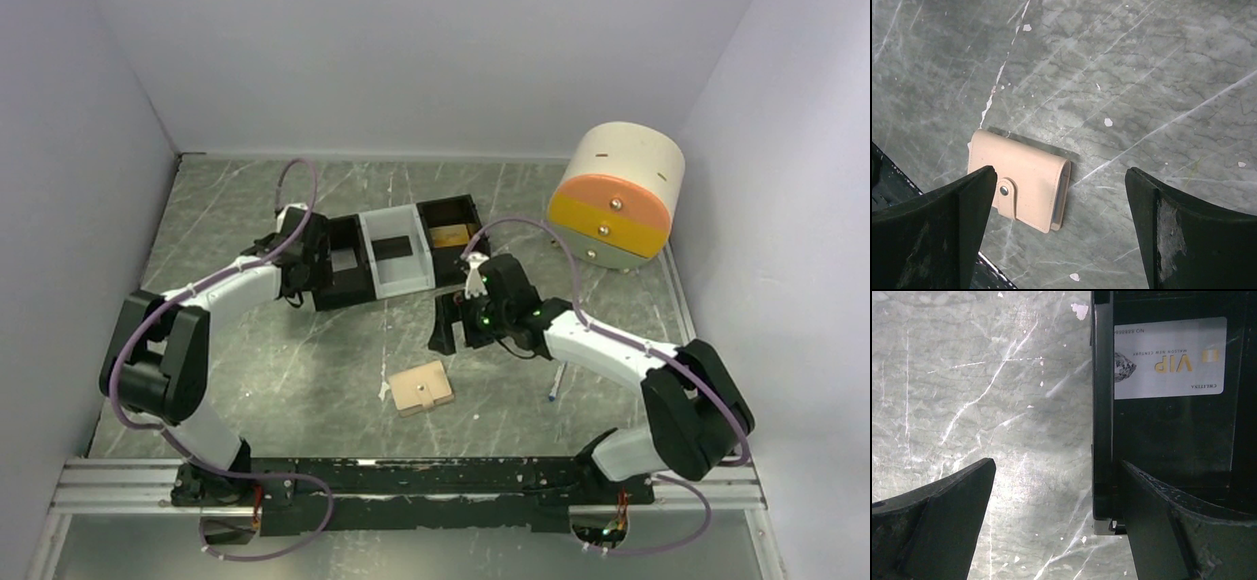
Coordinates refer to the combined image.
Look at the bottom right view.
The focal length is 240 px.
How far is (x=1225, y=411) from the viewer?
176 mm

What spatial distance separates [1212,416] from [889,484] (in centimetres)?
28.7

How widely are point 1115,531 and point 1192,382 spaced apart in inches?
4.79

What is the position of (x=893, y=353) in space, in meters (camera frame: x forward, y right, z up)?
(0.198, -0.145, 0.071)

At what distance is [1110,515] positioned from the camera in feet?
0.412

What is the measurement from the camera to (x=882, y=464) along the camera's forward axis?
217 mm

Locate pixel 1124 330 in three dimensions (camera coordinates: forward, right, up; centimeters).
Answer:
(17.2, 4.4, 7.8)

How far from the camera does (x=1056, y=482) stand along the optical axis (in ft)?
0.664

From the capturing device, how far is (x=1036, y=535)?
21.3 cm

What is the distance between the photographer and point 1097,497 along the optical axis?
0.405ft

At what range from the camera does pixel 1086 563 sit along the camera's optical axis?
213 mm

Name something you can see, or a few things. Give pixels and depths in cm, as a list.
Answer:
- white VIP card (1168, 358): 17.3 cm
- three-compartment tray (1102, 412): 11.2 cm

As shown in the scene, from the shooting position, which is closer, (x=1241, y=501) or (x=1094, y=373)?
(x=1094, y=373)

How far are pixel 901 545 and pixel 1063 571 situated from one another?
181 millimetres

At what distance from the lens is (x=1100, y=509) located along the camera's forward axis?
125 millimetres

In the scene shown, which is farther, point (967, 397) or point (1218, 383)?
point (967, 397)

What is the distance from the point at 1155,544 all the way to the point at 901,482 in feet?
0.746

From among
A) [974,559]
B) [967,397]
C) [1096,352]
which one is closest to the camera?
[1096,352]
